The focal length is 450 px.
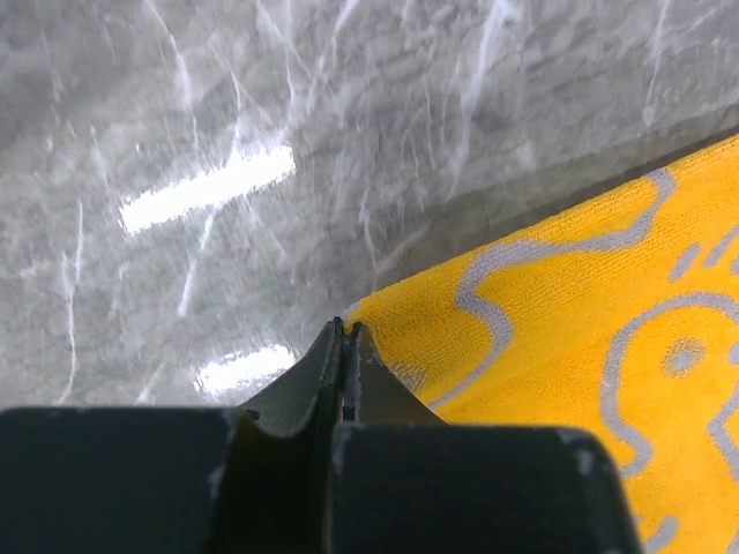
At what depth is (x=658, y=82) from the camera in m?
0.182

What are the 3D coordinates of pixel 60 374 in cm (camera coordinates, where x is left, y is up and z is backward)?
(13.0, -4.0, -18.9)

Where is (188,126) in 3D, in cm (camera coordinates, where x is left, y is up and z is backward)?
(6.8, 5.8, -17.1)

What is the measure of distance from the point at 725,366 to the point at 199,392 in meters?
0.238

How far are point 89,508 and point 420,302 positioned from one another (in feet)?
0.453

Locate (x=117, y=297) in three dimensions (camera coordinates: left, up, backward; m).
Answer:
(0.102, -0.007, -0.183)

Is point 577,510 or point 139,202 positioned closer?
point 577,510

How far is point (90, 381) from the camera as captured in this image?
0.191 meters

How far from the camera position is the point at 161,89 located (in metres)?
0.167

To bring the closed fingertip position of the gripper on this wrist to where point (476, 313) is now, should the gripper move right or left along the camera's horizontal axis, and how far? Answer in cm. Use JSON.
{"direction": "right", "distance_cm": 4.6}

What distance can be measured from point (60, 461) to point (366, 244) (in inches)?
6.27

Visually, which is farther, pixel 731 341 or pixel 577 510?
pixel 731 341

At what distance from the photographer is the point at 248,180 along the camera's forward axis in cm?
17.7

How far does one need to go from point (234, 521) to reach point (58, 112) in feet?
0.601

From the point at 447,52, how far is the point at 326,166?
0.064m

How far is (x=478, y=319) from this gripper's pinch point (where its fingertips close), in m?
0.052

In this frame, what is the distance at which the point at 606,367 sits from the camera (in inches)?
7.84

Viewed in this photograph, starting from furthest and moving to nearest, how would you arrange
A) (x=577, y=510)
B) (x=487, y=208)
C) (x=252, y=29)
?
1. (x=487, y=208)
2. (x=252, y=29)
3. (x=577, y=510)

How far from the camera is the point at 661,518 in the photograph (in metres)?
0.218

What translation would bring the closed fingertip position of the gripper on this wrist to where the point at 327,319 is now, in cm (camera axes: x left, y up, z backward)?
(1.1, 0.1, -4.4)

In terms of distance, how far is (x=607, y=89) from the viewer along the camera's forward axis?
181 mm

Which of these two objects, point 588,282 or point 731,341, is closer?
point 588,282

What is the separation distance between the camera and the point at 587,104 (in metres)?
0.182

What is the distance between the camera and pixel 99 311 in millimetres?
184

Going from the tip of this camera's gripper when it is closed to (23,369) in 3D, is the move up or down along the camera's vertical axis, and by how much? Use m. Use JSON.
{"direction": "down", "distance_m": 0.020}

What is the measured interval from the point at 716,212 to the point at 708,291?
36mm

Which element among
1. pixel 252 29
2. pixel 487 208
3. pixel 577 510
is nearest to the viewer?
pixel 577 510
